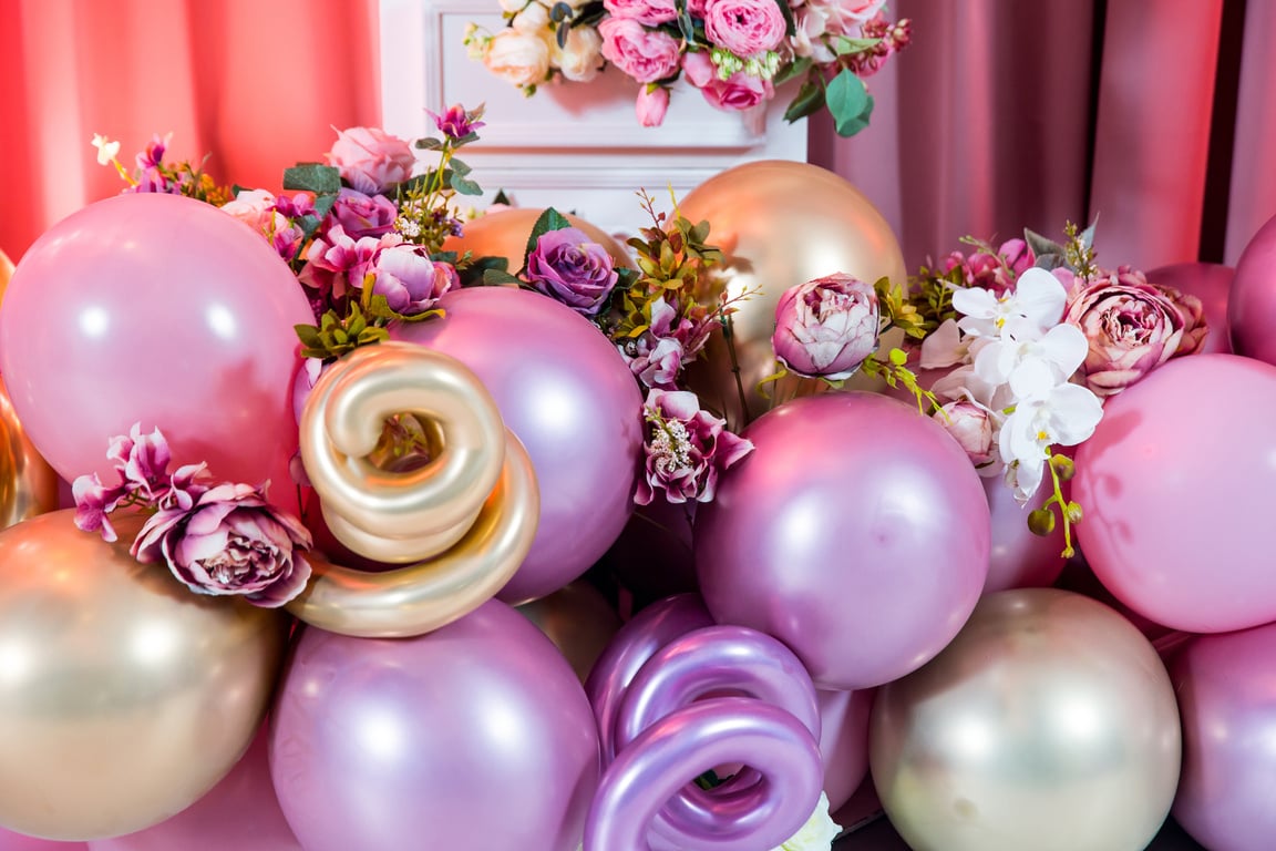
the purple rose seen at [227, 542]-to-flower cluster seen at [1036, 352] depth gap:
10.0in
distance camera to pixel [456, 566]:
42.5in
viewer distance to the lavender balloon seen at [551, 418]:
46.1in
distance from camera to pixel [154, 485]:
42.1in
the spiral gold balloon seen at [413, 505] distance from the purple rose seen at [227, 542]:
5.2in
